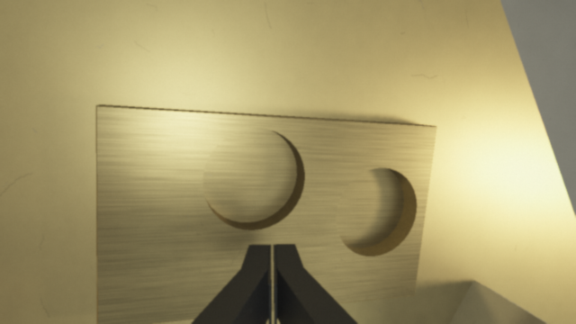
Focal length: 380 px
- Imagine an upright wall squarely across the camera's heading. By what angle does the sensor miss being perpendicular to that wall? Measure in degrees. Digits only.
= 21
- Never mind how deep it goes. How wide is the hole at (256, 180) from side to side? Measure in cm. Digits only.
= 4.5
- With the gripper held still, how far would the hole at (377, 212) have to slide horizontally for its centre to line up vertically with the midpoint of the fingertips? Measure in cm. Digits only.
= 6.0
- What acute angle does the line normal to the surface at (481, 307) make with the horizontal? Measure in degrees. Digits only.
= 0
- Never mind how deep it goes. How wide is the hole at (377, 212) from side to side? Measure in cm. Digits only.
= 4.5
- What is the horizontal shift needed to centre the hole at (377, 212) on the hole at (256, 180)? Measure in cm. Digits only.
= 6.4
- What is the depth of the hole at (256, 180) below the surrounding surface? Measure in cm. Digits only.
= 1.1
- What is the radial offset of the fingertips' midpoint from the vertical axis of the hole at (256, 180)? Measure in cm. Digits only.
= 3.0
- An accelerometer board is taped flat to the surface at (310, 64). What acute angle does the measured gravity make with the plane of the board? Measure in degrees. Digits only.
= 90
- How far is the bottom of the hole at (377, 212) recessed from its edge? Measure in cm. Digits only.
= 1.1
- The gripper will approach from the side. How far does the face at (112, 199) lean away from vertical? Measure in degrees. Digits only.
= 90
